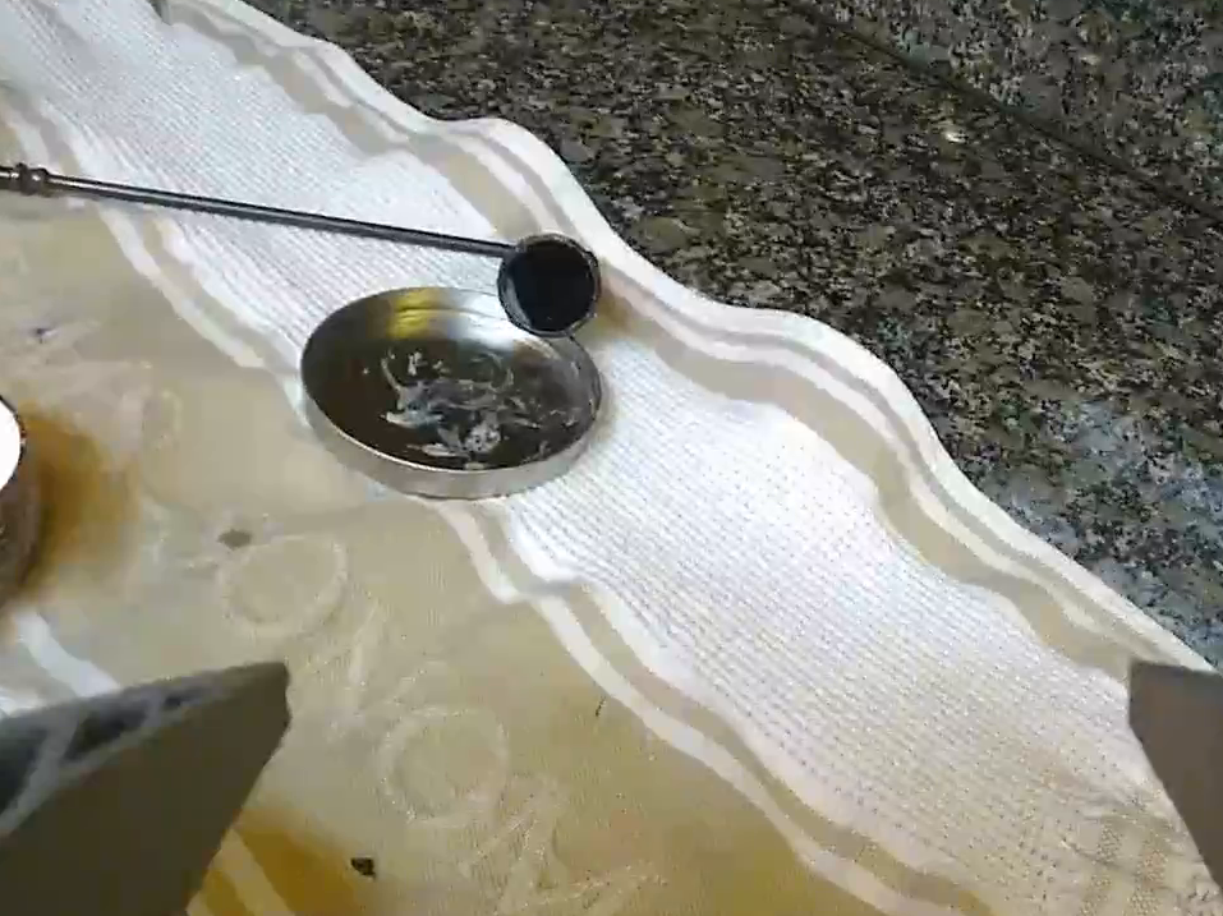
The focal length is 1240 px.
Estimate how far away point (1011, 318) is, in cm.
46.0
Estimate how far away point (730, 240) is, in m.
0.460
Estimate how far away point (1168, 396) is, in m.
0.442
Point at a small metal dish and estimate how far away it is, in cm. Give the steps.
Pixel: (432, 390)
Opposite edges: (306, 392), (602, 392)
Size in pixels = 602 - 306 = 296 px
Real size ≈ 8.2 cm
Distance = focal length × real size / size in pixels = 1240 × 8.2 / 296 = 34.4 cm
